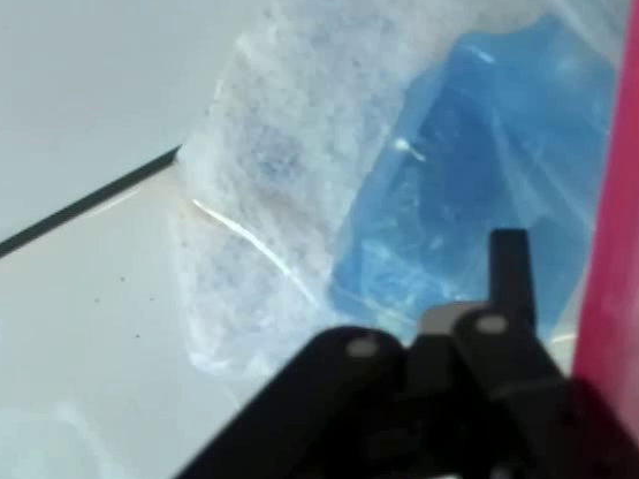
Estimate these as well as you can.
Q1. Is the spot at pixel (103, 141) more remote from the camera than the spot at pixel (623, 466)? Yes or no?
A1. Yes.

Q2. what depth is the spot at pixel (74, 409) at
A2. 0.307 m.

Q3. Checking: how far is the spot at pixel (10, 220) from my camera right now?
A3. 0.285 m.

